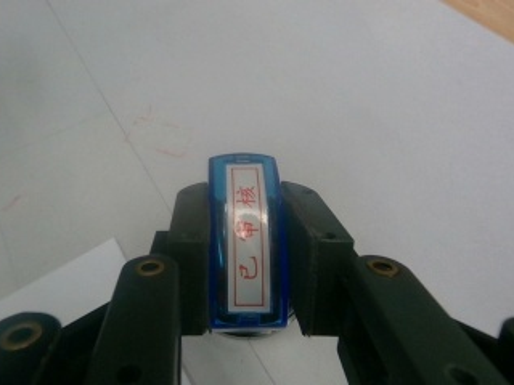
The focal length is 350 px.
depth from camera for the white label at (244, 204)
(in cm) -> 9.3
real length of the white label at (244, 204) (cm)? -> 4.0
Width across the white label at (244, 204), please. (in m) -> 0.010
